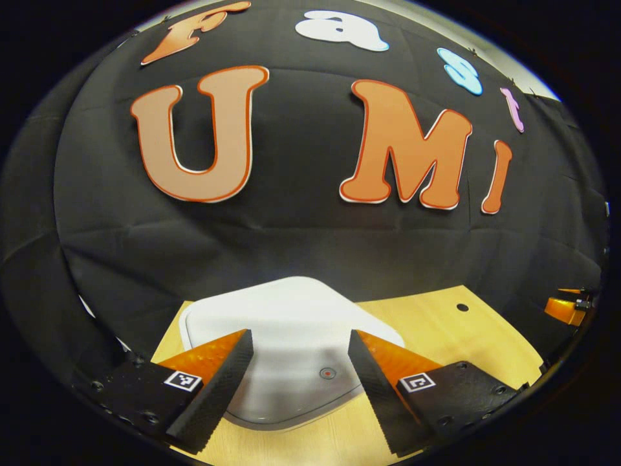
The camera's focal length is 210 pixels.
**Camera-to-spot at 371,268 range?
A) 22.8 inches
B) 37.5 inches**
A

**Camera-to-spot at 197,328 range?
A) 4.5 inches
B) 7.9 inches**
B

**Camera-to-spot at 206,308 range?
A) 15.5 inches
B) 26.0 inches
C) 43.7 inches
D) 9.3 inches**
D

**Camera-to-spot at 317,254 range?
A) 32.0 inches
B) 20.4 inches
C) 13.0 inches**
B

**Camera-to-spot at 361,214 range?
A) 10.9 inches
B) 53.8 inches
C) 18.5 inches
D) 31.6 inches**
C

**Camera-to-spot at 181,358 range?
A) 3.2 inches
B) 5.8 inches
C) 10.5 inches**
A

